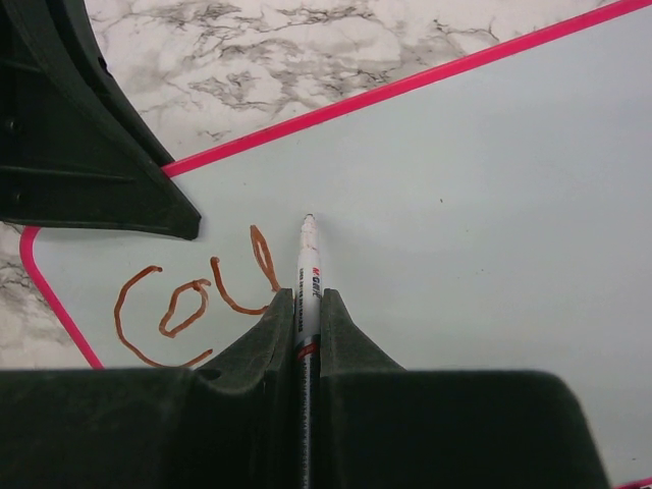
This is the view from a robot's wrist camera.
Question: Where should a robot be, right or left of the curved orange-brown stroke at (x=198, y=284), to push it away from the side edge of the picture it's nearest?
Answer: Left

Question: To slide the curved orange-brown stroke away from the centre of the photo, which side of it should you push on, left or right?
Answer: Right

